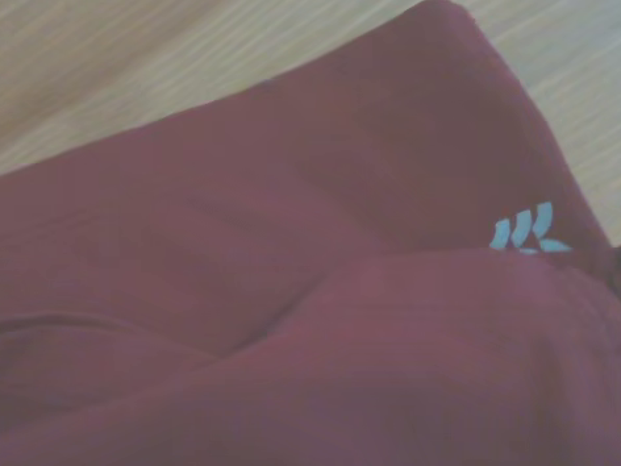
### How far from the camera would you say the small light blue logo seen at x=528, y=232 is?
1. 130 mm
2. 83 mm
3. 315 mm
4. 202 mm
4. 202 mm

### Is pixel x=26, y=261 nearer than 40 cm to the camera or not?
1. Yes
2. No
1. Yes

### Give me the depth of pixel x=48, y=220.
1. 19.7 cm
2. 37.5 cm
1. 19.7 cm

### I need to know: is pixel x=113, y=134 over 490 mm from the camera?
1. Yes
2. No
2. No

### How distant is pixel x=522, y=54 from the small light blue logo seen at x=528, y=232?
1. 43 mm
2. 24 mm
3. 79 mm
1. 43 mm

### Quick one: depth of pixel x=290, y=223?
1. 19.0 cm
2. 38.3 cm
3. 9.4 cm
1. 19.0 cm

